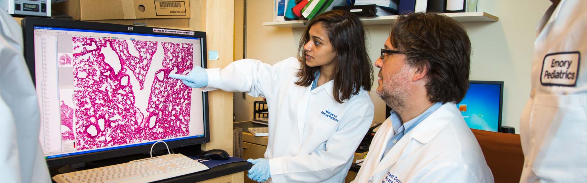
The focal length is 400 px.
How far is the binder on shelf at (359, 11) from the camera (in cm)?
221.1
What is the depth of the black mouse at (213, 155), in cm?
134.1
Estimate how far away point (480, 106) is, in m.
1.99
